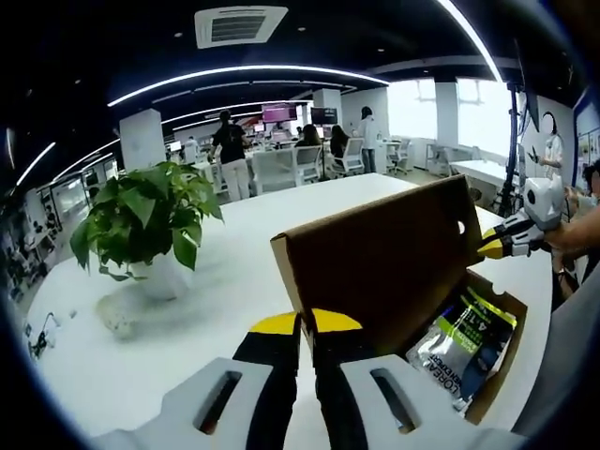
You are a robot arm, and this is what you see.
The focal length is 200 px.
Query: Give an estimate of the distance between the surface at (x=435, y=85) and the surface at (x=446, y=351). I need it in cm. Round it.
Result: Looks like 572 cm.
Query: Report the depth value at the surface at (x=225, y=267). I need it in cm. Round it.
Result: That's 47 cm.
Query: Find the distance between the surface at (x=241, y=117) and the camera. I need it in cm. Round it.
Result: The camera is 566 cm from the surface at (x=241, y=117).
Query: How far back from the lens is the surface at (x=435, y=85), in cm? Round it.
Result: About 330 cm.
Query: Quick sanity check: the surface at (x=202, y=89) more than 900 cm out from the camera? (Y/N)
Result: N
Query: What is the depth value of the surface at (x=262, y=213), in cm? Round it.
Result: I'd say 76 cm.
